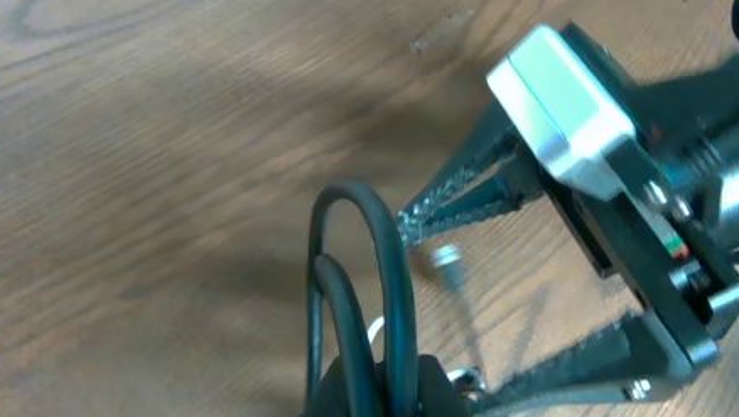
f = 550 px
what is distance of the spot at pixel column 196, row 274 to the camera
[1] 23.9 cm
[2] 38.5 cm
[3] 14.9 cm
[2]
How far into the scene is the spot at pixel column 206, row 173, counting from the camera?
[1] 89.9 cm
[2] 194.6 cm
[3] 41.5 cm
[3]
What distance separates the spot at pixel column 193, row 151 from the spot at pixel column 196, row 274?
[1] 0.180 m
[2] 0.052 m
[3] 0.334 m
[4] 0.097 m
[4]
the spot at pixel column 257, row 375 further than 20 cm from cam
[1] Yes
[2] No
[1]
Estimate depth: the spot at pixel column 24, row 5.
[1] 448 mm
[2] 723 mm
[1]
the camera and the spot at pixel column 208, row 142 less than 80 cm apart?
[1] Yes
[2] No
[1]
